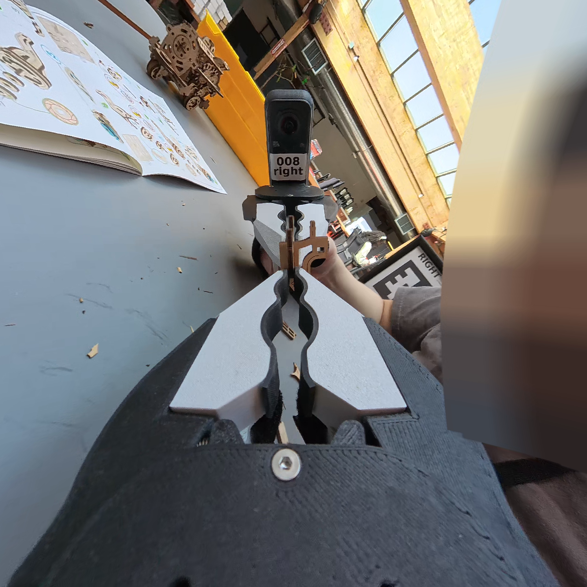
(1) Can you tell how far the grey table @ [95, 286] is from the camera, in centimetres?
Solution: It's about 11.8 cm away.
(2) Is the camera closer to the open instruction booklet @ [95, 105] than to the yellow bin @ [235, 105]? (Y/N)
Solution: Y
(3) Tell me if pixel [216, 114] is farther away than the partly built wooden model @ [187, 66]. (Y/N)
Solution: Y
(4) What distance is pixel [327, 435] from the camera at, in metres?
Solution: Its depth is about 0.186 m.
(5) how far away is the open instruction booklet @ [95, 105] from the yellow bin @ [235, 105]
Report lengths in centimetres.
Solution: Close to 36.2 cm.
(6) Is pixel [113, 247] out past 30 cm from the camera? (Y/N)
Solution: N
